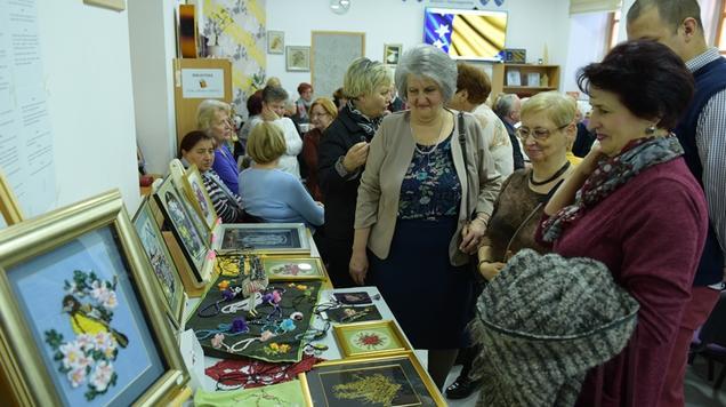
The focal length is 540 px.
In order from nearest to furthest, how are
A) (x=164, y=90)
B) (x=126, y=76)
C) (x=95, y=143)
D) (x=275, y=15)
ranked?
(x=95, y=143), (x=126, y=76), (x=164, y=90), (x=275, y=15)

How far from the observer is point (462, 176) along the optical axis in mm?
2049

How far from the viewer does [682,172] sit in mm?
1133

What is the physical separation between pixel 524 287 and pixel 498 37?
9396 mm

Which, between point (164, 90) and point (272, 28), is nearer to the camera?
point (164, 90)

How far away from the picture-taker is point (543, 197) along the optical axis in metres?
1.79

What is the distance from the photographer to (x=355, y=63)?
2434 millimetres

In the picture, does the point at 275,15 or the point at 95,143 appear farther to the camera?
the point at 275,15

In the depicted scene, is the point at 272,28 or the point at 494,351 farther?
the point at 272,28

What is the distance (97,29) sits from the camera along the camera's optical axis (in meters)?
1.63

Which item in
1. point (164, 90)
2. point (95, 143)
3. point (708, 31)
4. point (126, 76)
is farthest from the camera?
point (708, 31)

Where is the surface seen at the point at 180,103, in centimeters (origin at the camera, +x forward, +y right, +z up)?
(385, -131, 72)

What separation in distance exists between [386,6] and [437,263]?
26.6ft

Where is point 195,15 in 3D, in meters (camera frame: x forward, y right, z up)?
(3.94, -1.23, 1.38)

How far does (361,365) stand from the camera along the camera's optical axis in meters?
1.46

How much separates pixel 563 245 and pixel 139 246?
36.2 inches

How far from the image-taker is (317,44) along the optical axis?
364 inches

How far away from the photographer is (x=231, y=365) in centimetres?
147

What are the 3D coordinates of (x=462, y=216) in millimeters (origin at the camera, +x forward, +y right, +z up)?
(2080, 388, -51)

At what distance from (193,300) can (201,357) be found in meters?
0.50

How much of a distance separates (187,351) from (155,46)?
8.59 ft

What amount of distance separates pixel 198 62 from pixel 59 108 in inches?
110

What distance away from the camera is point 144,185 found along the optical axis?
2.99 meters
